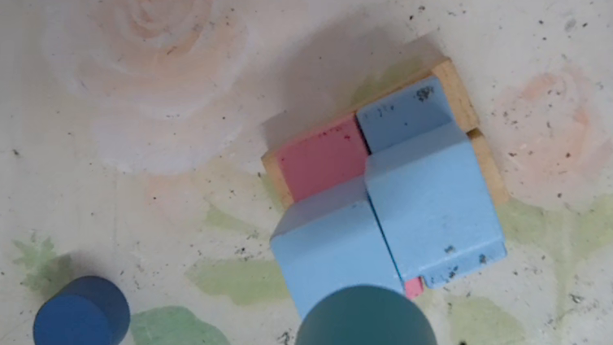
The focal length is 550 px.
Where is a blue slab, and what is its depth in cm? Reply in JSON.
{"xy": [329, 242], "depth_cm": 14.9}
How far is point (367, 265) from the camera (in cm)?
15.0
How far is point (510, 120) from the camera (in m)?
0.20
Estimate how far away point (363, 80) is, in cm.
20.4
